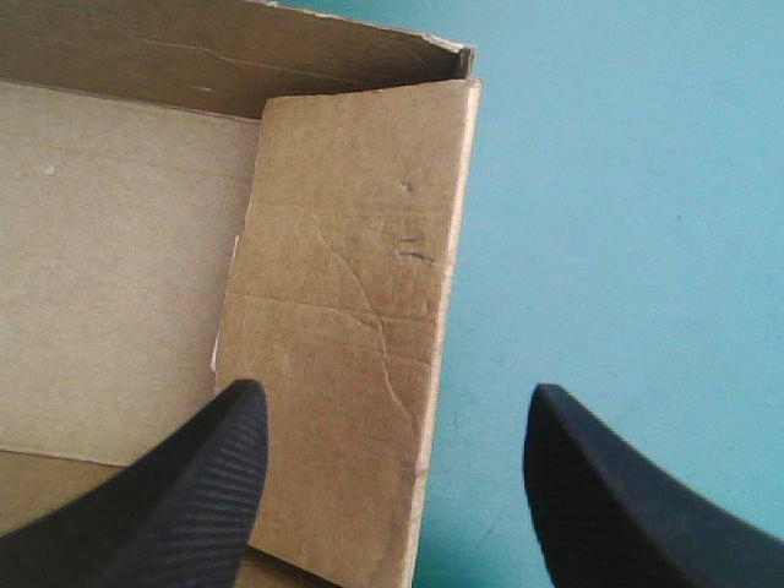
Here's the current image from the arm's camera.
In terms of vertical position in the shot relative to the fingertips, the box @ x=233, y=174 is further up.
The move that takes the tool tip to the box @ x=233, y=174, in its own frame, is 3.1 inches left, 0.4 inches up and 7.3 inches forward.
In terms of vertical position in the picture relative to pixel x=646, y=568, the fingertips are further up.
